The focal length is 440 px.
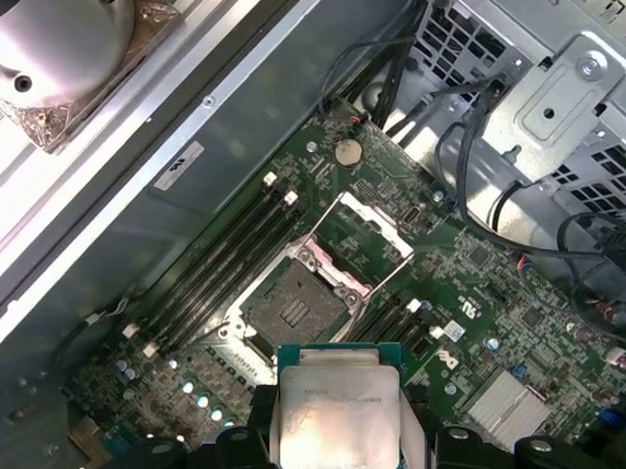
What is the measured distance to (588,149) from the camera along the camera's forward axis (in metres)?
0.269

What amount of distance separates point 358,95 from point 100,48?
199 mm

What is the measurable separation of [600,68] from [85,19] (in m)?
0.333

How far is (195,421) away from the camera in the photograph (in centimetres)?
31.5

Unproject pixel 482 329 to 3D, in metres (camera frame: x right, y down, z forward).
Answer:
(0.123, 0.069, 0.315)

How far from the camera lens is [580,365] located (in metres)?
0.311

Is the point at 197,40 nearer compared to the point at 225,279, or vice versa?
the point at 225,279

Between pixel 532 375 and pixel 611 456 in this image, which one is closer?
pixel 611 456

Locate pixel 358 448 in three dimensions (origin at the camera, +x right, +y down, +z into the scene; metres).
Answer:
(0.016, 0.077, 0.155)

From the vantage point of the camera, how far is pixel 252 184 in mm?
325

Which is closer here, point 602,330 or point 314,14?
point 314,14

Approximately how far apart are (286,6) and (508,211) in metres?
0.235

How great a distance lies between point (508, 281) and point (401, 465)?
0.659 ft

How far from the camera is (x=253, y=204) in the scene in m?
0.322

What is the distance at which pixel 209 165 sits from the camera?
248 mm

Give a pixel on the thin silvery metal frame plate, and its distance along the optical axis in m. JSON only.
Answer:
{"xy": [321, 256], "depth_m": 0.316}

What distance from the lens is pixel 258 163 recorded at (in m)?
0.320

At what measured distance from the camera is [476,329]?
0.315 meters
